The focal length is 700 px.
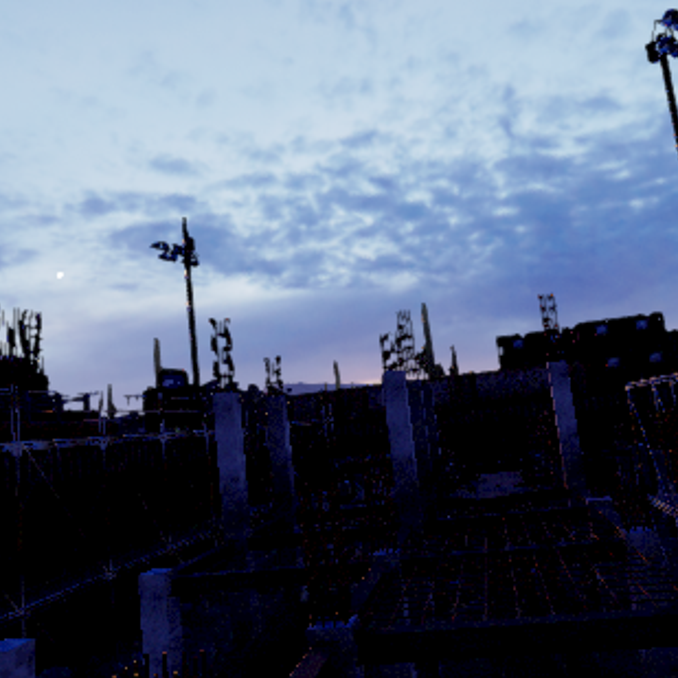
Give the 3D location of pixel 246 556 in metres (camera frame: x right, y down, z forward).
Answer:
(-2.51, 6.10, 20.00)

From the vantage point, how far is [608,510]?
1732 centimetres

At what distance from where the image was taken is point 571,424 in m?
23.2

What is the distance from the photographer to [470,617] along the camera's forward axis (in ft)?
82.3

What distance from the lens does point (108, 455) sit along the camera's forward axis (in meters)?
24.9

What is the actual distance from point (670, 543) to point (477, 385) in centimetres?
2213

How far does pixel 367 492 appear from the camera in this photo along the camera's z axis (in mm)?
14666

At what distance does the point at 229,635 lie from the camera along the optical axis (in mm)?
23253

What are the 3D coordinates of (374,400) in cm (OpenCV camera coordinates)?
(279, 454, 5200)

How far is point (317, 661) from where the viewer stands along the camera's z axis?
338 inches

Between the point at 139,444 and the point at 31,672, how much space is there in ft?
54.2

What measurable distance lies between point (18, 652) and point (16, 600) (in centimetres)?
908

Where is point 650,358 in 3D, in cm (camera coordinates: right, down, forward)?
(2188, 139, 4826)

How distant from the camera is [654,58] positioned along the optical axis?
2351 cm

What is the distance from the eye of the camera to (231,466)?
66.7ft
